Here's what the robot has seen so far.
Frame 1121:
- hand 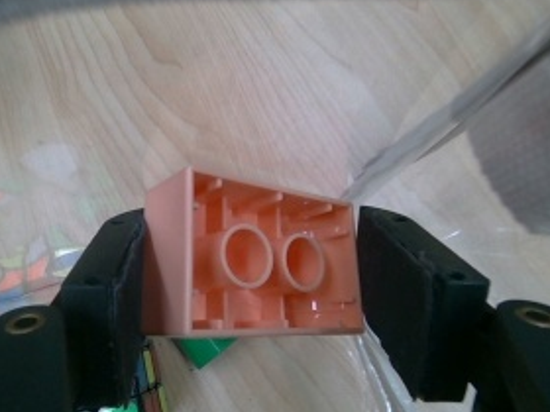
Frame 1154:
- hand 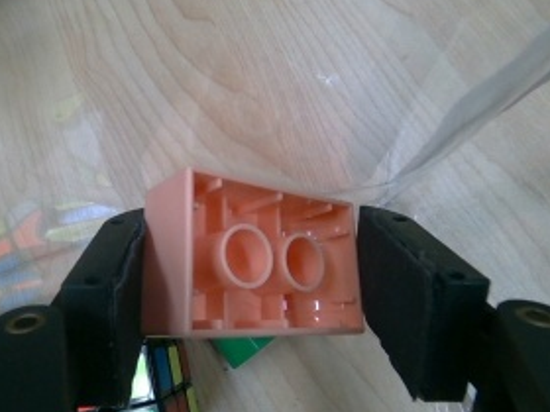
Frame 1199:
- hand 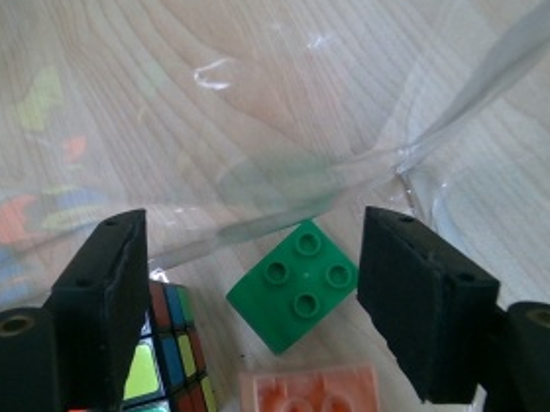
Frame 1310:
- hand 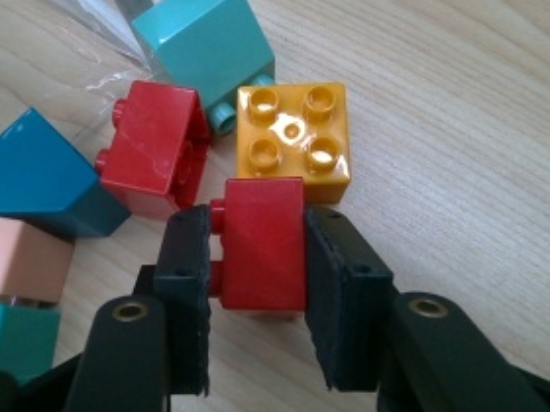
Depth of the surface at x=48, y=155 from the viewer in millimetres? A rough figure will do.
107 millimetres
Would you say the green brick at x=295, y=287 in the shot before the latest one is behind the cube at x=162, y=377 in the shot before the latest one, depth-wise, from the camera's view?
yes
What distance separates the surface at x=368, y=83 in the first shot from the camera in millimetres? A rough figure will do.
277 millimetres
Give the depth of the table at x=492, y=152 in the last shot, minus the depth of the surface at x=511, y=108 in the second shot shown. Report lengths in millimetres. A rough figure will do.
-81 millimetres
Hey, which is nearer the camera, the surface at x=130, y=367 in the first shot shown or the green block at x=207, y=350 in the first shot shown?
the surface at x=130, y=367 in the first shot shown
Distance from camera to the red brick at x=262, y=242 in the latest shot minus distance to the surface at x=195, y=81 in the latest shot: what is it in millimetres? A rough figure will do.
-40 millimetres
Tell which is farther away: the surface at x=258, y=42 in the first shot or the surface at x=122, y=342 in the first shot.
the surface at x=258, y=42 in the first shot
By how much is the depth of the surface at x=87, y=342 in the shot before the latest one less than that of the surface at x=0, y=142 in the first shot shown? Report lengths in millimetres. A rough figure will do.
179 millimetres
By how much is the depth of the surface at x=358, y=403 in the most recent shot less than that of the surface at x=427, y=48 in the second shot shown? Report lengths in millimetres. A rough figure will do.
113 millimetres
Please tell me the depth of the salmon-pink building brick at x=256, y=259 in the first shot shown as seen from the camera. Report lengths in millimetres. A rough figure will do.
93 millimetres
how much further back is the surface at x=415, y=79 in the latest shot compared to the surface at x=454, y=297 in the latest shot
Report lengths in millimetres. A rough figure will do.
21 millimetres
